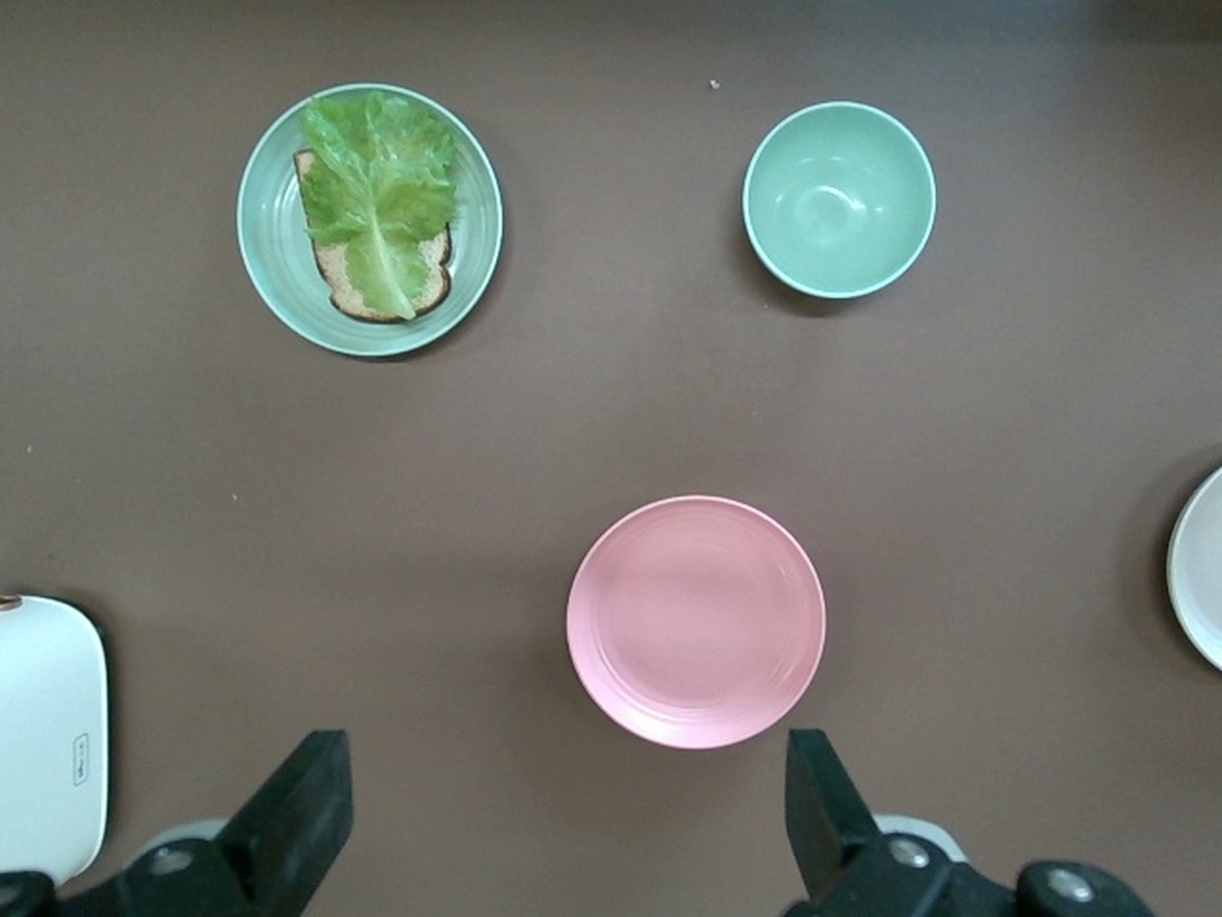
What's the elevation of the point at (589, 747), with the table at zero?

0 millimeters

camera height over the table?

583 millimeters

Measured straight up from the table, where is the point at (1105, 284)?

0 millimeters

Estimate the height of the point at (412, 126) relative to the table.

24 millimeters

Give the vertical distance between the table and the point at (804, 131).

28 millimeters

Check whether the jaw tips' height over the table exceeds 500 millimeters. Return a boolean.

false

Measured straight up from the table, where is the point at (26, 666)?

87 millimeters

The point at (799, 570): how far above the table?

20 millimeters

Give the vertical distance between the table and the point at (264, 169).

16 millimeters

